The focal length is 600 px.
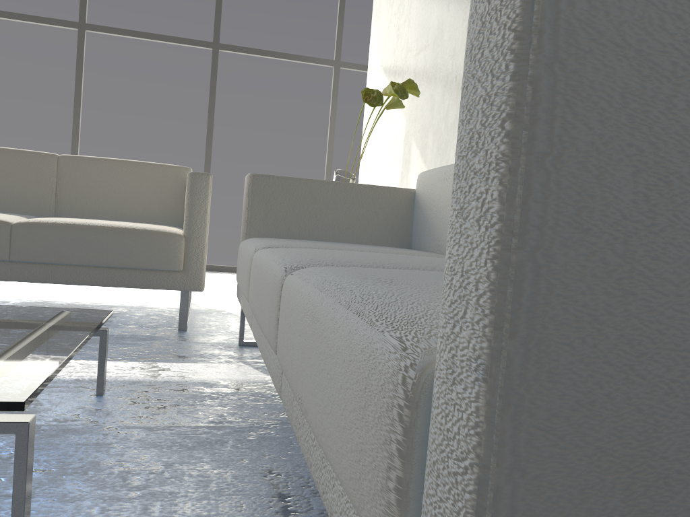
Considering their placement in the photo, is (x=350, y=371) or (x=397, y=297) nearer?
(x=350, y=371)

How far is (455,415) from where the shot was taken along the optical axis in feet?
0.99

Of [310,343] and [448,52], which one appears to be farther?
[448,52]

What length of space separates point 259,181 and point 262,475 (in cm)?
118

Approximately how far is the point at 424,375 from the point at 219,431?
945mm

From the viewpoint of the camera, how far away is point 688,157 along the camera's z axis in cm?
29

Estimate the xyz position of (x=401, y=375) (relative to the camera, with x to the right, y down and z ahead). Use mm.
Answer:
(35, 72, 368)

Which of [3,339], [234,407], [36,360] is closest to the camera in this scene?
[36,360]

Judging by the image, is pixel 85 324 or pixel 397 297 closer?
pixel 397 297

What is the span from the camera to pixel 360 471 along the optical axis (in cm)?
42

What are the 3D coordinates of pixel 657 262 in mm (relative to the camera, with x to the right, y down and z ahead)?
(151, 2, 288)

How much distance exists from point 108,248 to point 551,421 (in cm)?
206

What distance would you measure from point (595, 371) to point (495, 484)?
0.07 meters

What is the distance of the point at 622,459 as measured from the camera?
0.95 ft

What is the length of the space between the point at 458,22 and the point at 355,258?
5.69 feet

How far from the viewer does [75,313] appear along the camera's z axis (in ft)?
4.41

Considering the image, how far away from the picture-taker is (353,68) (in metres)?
4.85

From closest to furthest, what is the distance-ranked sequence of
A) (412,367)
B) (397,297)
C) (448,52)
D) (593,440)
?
1. (593,440)
2. (412,367)
3. (397,297)
4. (448,52)

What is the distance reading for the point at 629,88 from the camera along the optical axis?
28 cm

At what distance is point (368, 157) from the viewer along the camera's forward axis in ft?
12.0

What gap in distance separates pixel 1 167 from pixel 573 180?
2.79m

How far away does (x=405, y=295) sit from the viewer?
517 mm

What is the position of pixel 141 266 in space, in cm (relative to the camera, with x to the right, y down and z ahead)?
(-73, 3, 214)
